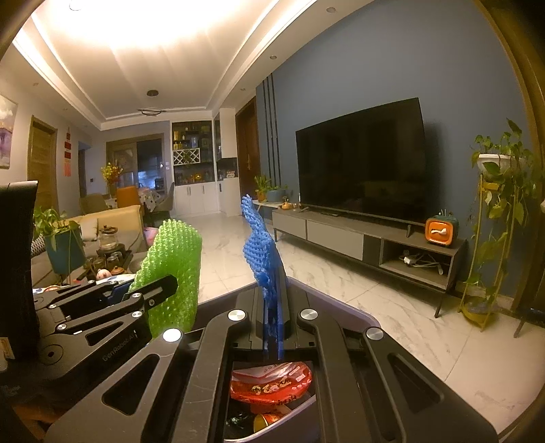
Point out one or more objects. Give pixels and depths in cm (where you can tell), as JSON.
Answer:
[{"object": "blue foam net sleeve", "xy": [261, 239]}, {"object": "TV", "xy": [361, 167], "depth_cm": 150.5}, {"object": "bin", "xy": [361, 315], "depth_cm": 23.6}, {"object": "plant stand", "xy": [482, 319]}, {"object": "green sleeve", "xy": [174, 273], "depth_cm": 16.7}]

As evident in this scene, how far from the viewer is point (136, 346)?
0.247ft

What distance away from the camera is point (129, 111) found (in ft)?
11.077

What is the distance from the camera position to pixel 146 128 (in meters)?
4.024

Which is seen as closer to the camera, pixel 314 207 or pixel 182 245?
pixel 182 245

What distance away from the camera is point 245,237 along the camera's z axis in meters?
2.830

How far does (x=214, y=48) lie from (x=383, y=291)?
3.327 metres

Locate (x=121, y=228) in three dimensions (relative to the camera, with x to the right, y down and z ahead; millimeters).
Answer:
(-1563, 51, 1795)

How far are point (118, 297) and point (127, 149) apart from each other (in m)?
5.352

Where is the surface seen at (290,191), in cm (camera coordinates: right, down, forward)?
(25.3, -43.6, 279.7)

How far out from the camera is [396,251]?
122.1cm

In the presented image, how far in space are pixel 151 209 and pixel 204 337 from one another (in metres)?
3.593

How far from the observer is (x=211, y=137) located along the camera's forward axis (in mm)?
4736

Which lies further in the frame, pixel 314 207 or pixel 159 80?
pixel 159 80

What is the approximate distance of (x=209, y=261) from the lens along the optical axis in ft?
6.797

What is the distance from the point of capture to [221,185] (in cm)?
465.3

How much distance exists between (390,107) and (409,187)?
56.8 centimetres
